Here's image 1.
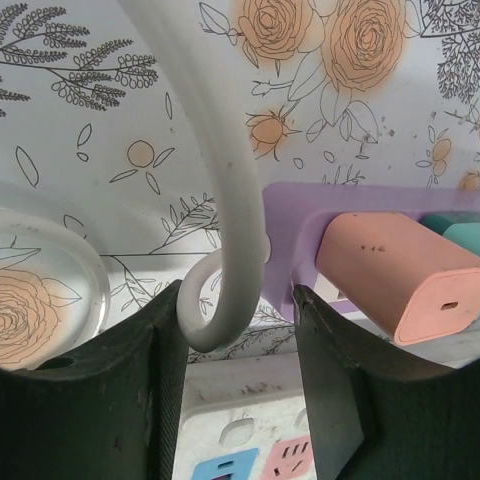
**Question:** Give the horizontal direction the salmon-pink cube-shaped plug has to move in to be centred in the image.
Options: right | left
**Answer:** left

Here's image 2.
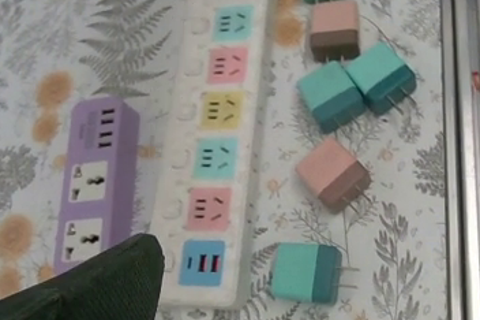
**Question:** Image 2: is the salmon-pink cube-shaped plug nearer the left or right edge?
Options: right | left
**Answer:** right

